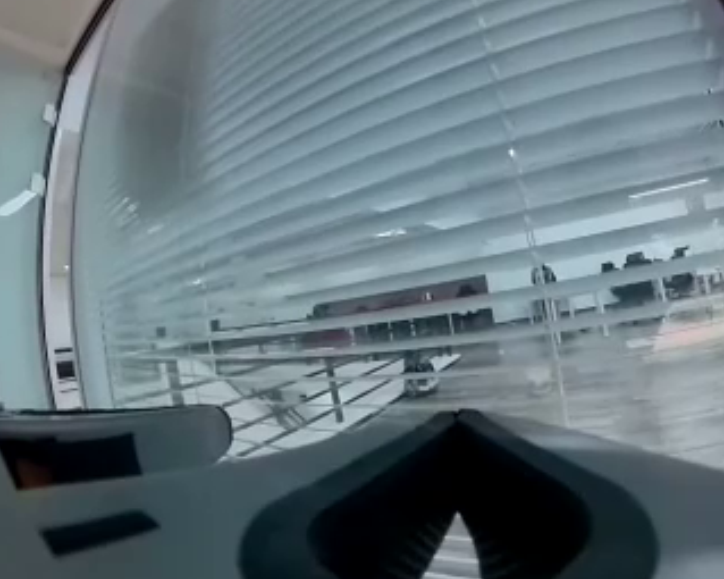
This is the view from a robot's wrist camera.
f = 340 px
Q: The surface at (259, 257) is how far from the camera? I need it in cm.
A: approximately 34.5 cm
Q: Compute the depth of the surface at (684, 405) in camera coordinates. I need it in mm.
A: approximately 143 mm
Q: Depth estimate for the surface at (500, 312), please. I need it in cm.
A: approximately 21.2 cm
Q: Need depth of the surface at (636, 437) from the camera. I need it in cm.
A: approximately 16.2 cm
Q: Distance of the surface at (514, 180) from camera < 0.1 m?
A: nope
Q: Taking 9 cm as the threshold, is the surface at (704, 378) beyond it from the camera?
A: yep
